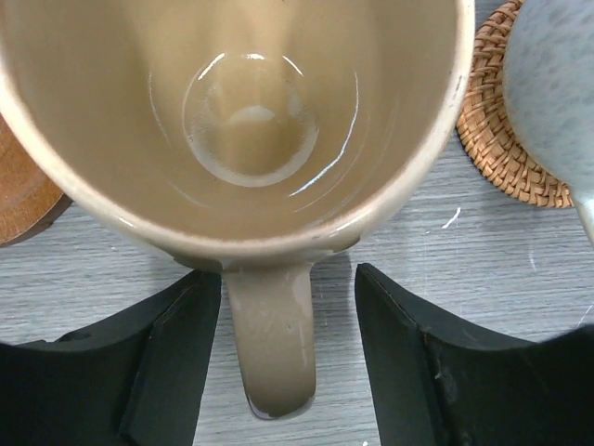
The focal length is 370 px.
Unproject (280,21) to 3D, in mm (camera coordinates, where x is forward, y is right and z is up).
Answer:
(128, -4, 73)

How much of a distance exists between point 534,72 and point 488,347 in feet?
0.330

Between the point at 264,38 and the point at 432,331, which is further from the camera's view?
the point at 264,38

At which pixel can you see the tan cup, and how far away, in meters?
(251,93), 0.146 meters

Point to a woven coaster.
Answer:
[510, 139]

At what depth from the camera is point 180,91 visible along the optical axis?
5.31 inches

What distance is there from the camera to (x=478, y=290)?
0.168 metres

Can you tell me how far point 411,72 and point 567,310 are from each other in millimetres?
156

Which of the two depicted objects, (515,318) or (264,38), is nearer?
(264,38)

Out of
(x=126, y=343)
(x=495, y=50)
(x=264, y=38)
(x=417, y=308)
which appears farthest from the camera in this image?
(x=495, y=50)

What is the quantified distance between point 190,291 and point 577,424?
3.67 inches

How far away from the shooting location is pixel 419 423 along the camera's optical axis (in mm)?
77

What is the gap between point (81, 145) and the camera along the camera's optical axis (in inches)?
2.80

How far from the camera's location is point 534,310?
0.558 ft

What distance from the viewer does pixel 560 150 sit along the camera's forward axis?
0.121m

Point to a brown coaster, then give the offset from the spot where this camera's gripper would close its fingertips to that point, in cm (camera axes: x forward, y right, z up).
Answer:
(19, 205), offset (-0.7, -10.6, 2.6)

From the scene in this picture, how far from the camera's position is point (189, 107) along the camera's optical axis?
14.1 cm

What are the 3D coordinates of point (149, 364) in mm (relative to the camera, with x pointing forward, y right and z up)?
(77, -30, -29)

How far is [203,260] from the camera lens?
6.7cm

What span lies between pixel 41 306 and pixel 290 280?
0.435 ft
